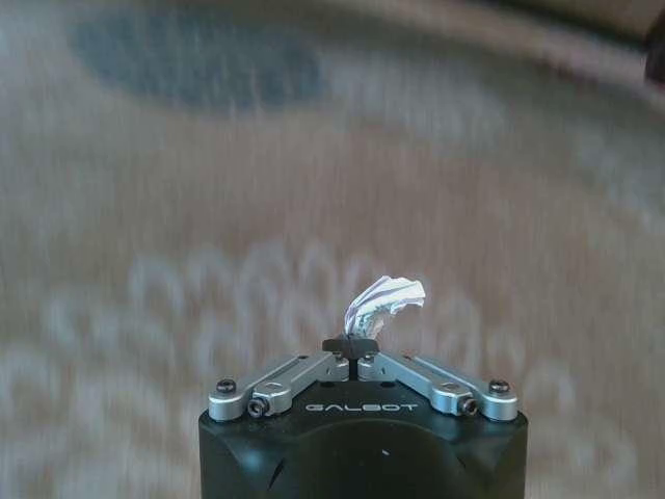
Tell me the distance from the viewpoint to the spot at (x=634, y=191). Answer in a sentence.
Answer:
In camera coordinates, the spot at (x=634, y=191) has a depth of 61.4 cm.
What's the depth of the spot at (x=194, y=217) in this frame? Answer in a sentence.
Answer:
From the viewpoint of this photo, the spot at (x=194, y=217) is 36.7 cm away.
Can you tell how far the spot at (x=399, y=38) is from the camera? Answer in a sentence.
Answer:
The range from the camera to the spot at (x=399, y=38) is 91.0 cm.
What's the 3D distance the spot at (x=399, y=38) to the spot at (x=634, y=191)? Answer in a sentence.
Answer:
In the real scene, the spot at (x=399, y=38) and the spot at (x=634, y=191) are separated by 57.7 cm, point to point.
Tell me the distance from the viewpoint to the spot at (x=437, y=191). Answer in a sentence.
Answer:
The camera is separated from the spot at (x=437, y=191) by 49.4 cm.
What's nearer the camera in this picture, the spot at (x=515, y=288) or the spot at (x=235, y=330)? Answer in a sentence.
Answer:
From the camera's viewpoint, the closer of the spot at (x=515, y=288) and the spot at (x=235, y=330) is the spot at (x=235, y=330).
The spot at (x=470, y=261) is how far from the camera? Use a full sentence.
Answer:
The camera's distance to the spot at (x=470, y=261) comes out to 41.2 cm.
